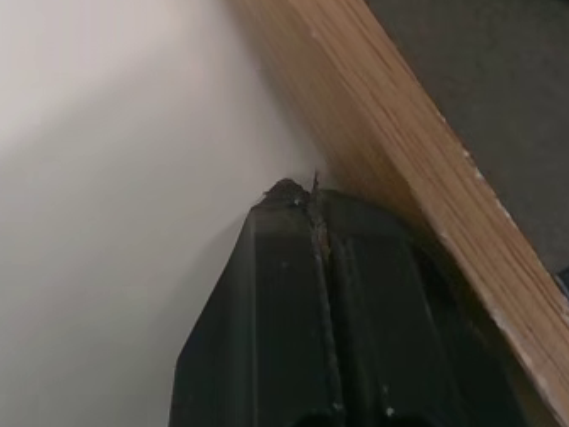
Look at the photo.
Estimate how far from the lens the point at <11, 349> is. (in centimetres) I'd say 9.1 cm.
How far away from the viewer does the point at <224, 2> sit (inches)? 4.5 in or so.
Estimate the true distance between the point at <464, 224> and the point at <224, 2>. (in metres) Just about 0.058 m.
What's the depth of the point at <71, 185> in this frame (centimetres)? I'd say 9.9 cm.
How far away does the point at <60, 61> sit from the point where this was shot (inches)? 4.1 in, roughly.
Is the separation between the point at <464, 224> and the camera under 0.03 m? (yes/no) no
